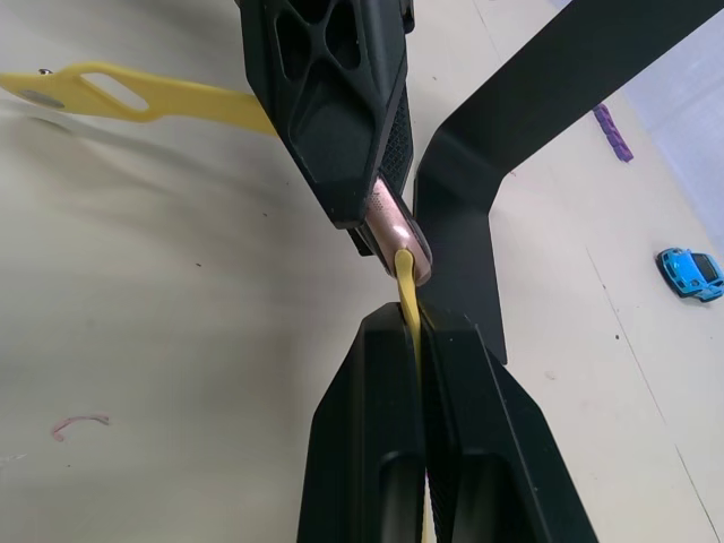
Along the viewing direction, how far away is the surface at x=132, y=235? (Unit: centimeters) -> Roughly 12.5 cm
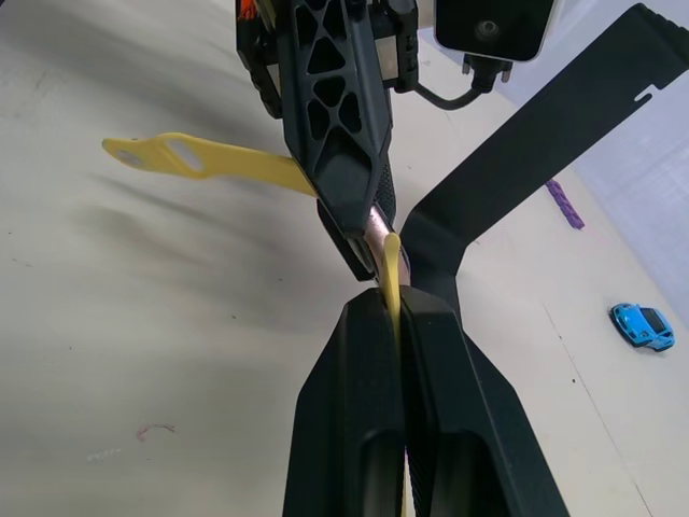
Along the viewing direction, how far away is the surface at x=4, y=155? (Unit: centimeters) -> Roughly 15.4 cm
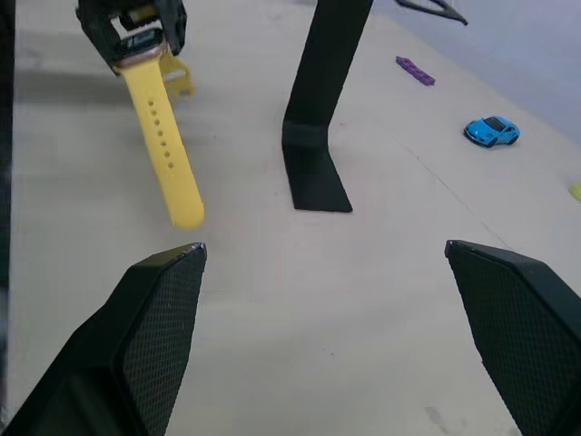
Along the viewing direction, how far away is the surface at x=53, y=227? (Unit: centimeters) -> Roughly 22.6 cm
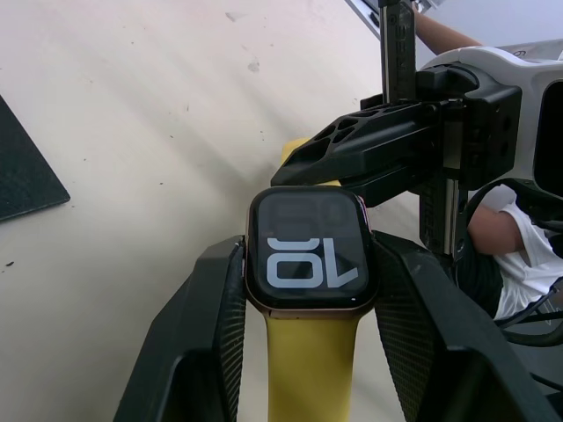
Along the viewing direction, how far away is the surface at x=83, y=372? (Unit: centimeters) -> Roughly 11.0 cm
